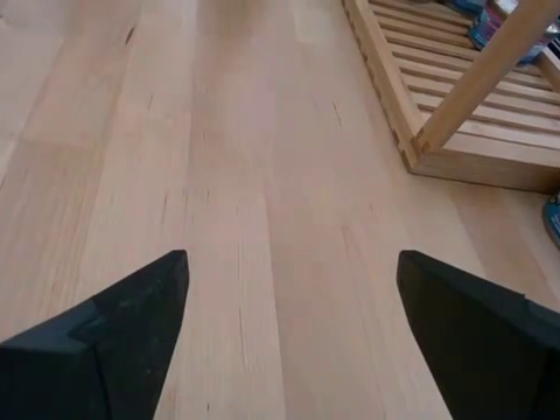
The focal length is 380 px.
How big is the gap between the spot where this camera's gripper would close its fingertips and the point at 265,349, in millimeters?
78

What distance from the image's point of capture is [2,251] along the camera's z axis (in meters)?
0.163

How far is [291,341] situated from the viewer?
17.8 cm

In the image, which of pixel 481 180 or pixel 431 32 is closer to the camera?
pixel 481 180

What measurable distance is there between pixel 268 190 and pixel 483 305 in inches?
6.54

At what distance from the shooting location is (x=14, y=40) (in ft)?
0.812

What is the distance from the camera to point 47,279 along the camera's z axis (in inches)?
6.35

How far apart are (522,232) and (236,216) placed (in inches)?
8.12

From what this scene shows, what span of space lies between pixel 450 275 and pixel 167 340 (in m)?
0.067

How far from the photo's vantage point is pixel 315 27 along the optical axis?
1.248ft

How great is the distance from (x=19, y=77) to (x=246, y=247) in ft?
0.601

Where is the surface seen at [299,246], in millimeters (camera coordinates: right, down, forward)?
(10, 21, 212)

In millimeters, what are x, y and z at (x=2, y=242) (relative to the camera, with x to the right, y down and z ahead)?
(-128, 15, 165)

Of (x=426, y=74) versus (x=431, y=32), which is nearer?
(x=426, y=74)

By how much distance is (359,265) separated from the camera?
8.53 inches

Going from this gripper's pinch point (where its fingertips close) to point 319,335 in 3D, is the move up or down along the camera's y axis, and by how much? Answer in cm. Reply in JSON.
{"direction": "down", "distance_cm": 4.3}

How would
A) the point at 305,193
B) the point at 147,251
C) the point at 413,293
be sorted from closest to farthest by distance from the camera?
the point at 413,293
the point at 147,251
the point at 305,193

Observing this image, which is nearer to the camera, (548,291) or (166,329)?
(166,329)

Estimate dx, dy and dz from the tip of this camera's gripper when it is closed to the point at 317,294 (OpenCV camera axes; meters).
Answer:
(0.015, 0.026, 0.088)

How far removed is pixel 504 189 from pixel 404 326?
0.545 ft

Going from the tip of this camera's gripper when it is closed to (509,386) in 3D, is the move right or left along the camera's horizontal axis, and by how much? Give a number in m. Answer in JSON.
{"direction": "right", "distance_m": 0.037}

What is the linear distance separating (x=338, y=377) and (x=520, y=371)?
0.395 feet

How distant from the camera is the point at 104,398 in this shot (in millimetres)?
58

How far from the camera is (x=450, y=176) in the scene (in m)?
0.285

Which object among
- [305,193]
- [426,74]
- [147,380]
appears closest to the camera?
[147,380]

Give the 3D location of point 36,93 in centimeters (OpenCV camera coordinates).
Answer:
(-15.2, -7.2, 22.4)

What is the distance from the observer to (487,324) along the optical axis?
0.073m
